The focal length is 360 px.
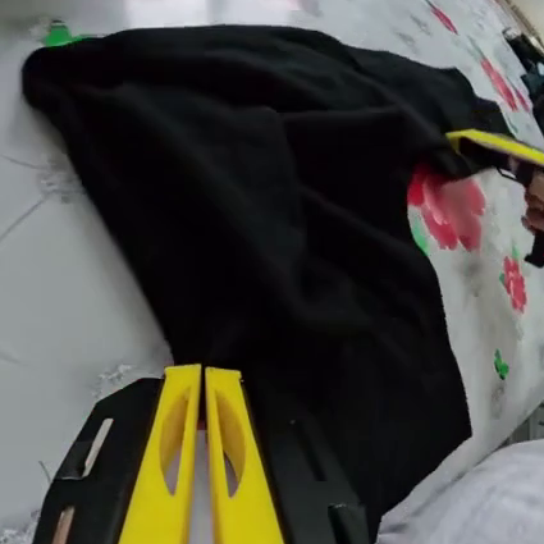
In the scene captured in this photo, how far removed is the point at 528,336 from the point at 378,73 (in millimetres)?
435

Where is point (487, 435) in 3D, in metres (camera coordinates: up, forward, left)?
(-0.186, 0.387, -0.284)

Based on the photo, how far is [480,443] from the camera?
376mm

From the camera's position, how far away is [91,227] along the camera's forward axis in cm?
22.2

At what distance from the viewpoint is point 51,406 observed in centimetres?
17.9

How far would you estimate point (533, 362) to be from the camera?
0.50 meters

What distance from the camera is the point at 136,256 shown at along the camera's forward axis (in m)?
0.23

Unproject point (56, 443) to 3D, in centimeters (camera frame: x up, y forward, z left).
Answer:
(-9.9, 17.4, 13.0)

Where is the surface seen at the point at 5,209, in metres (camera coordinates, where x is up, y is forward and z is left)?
(0.051, 0.196, 0.169)

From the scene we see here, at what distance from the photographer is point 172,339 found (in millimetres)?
226

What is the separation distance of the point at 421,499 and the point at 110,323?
33.9 cm

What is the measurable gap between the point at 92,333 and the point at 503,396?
50.2cm

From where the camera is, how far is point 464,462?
353 mm

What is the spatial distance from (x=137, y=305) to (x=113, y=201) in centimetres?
7.1

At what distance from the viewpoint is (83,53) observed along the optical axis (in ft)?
0.75

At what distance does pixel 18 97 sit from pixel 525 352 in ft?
2.24

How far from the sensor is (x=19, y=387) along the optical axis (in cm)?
17.3

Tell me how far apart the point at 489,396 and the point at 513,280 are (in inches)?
7.81
